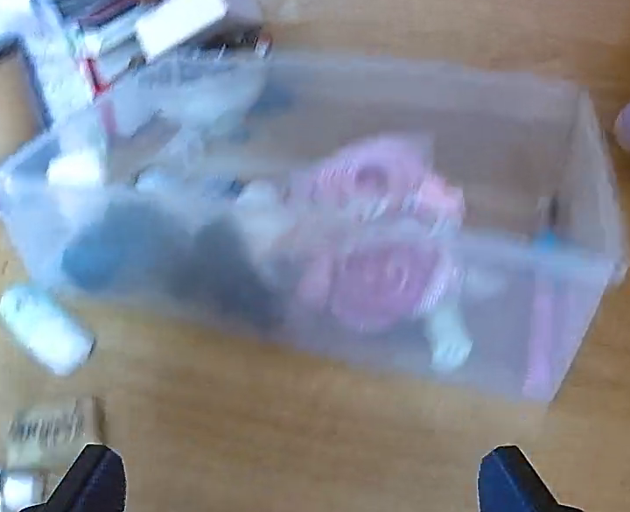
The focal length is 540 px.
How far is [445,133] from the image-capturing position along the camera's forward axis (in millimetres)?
299

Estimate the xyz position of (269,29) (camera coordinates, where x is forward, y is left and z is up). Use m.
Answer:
(0.415, 0.036, 0.186)

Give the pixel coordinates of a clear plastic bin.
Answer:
(581, 252)

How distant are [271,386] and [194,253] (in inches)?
2.40

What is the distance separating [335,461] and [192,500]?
53 millimetres

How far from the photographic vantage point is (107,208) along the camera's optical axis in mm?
203

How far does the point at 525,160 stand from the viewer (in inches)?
11.43

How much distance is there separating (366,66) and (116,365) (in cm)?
20.4

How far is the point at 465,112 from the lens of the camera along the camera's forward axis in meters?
0.287

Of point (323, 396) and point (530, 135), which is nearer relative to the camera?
point (323, 396)

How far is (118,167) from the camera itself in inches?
11.79

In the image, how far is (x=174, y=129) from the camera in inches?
13.74

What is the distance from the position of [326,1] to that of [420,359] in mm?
304

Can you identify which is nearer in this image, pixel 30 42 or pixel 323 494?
pixel 323 494

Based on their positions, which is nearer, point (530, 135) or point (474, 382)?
point (474, 382)

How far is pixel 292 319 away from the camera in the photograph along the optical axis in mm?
212

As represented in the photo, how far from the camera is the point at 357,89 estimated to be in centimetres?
30.2

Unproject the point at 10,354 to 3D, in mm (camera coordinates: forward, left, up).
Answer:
(234, 150, -45)

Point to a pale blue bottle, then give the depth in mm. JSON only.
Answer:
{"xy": [47, 331], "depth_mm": 229}
